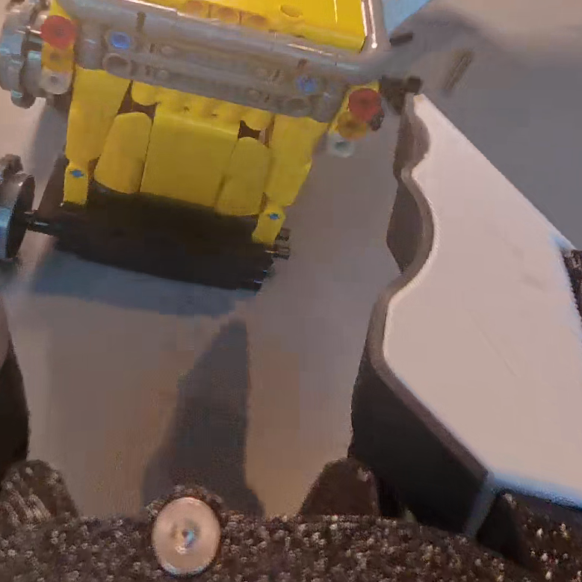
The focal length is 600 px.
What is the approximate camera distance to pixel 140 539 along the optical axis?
57mm

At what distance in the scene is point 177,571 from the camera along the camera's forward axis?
5.7 cm

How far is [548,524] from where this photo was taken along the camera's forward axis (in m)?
0.068

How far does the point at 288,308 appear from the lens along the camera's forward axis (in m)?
0.222

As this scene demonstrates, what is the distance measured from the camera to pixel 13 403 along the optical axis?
0.075 metres

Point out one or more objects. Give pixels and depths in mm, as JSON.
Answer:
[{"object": "small grey wheel", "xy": [7, 205], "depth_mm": 182}]
